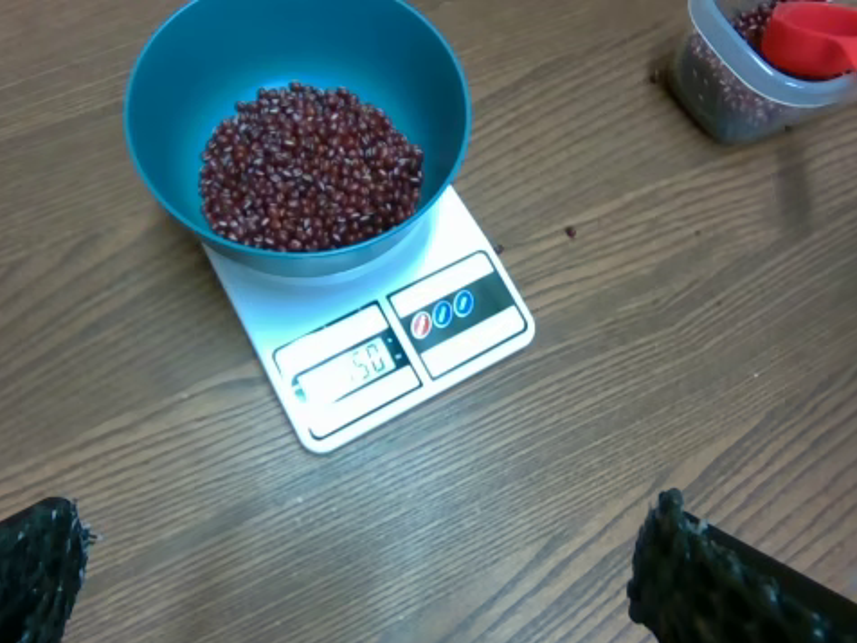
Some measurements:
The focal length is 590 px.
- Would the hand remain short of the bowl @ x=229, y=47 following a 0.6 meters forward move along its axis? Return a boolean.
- false
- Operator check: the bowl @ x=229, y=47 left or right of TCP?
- I'm going with left.
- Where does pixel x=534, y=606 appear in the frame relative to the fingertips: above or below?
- Pixel x=534, y=606 appears below the fingertips in the frame.
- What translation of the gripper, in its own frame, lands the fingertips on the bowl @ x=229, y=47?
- Move 3.1 inches left, 2.7 inches up and 11.4 inches forward.
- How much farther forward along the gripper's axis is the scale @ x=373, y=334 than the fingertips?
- I'd say 8.9 inches.
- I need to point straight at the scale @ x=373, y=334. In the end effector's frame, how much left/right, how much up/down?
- Shift 0.1 inches right and 3.1 inches down.
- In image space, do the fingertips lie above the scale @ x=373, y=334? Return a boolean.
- False.
